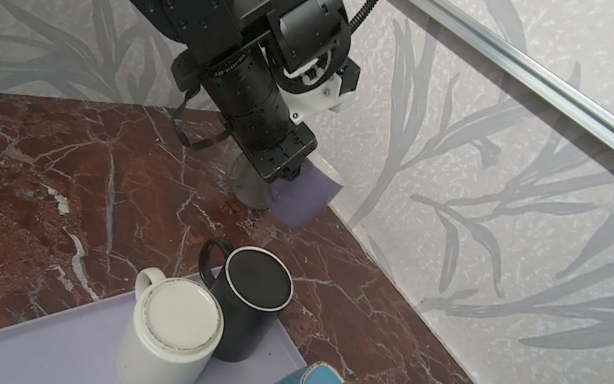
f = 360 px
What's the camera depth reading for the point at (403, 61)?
68.4 cm
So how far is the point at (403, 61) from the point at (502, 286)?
40.5 cm
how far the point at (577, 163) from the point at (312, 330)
43.7 cm
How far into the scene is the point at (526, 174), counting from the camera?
57.4 cm
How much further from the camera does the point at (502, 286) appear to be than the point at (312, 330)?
10.0 cm
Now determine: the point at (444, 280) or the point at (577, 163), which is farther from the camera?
The point at (444, 280)
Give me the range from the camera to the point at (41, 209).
42.7 cm
